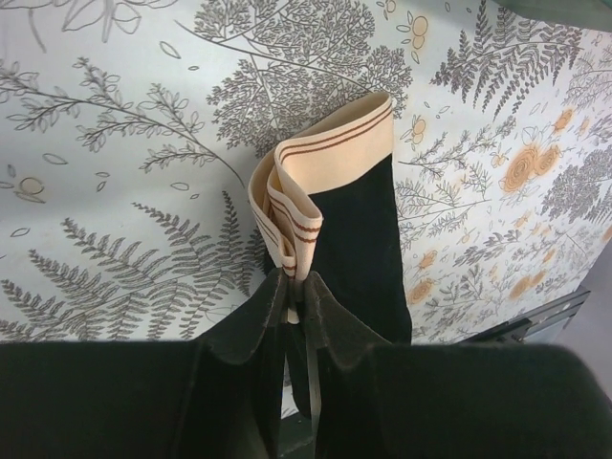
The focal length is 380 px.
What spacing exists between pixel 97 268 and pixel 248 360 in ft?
0.485

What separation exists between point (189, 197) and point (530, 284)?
49.1 centimetres

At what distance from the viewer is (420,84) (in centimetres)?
22.3

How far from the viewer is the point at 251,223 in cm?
21.2

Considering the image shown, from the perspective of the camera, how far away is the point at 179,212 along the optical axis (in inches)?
7.29

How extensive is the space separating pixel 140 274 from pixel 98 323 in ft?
0.113

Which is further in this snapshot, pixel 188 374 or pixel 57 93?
pixel 57 93

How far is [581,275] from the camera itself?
2.003 feet

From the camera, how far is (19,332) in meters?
0.174

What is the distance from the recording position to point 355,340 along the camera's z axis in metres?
0.078

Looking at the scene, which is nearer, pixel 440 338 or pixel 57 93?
pixel 57 93

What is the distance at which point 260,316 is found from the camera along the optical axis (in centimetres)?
9.4

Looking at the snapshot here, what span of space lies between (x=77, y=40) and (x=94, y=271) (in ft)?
0.328

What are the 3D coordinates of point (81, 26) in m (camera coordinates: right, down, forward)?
(-0.076, -0.072, 0.130)

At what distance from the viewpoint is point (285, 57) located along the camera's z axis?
173 mm

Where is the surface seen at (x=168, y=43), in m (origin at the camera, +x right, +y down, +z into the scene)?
(-0.051, -0.074, 0.146)

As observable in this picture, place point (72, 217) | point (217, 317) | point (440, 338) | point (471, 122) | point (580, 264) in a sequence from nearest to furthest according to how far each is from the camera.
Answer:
1. point (72, 217)
2. point (217, 317)
3. point (471, 122)
4. point (440, 338)
5. point (580, 264)

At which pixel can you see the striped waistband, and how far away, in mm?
[330, 153], 192 mm
